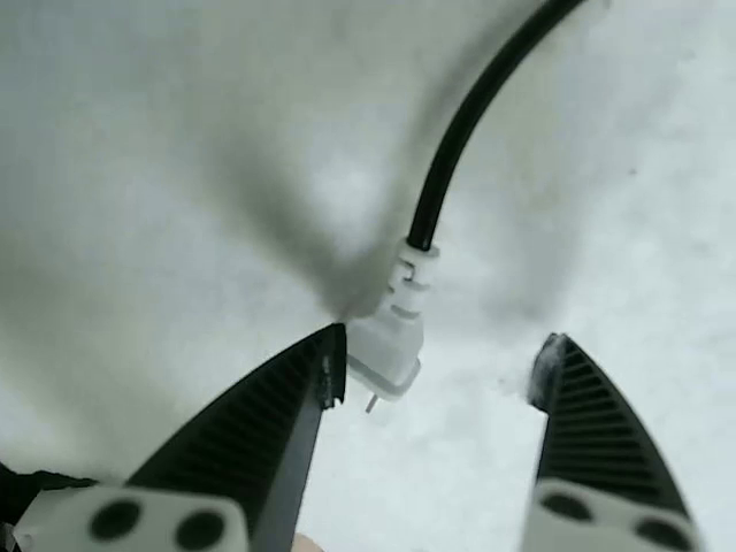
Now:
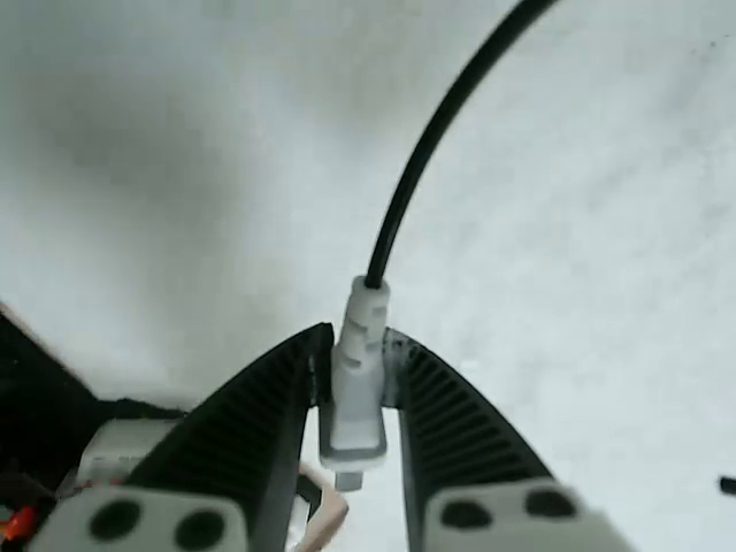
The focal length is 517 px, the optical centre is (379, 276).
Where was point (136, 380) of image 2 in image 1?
[40, 452]
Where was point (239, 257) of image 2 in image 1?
[52, 310]
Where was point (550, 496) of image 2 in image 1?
on the gripper
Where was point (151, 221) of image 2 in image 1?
out of view
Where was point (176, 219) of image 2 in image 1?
out of view
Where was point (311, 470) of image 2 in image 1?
hidden
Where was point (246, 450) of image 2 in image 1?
on the gripper
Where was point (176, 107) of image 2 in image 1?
out of view
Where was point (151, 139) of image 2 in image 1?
out of view
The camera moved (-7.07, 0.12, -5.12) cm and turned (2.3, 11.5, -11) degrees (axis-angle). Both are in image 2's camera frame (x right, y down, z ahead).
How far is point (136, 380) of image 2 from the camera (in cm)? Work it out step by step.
Match in image 1: (40, 452)
Lens distortion: small
With the camera's turn undone = (40, 452) rotated by (-2.3, -11.5, 11) degrees = (-178, 417)
Shift in x = -178 - 136 = -314 px
Pixels from centre = -178 - 379 = -557 px
Depth = (focal length * move right - pixels from centre * move ahead) / shift = (517 * (-7.07) - (-557) * (-5.12)) / (-314) = (-3655.19 - 2851.84) / (-314) = -6507.03 / (-314) = 20.7 cm
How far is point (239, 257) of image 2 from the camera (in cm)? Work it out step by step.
Match in image 1: (52, 310)
Lens distortion: small
With the camera's turn undone = (52, 310) rotated by (-2.3, -11.5, 11) degrees = (-120, 253)
Shift in x = -120 - 239 = -359 px
Pixels from centre = -120 - 379 = -499 px
Depth = (focal length * move right - pixels from centre * move ahead) / shift = (517 * (-7.07) - (-499) * (-5.12)) / (-359) = (-3655.19 - 2554.88) / (-359) = -6210.07 / (-359) = 17.3 cm
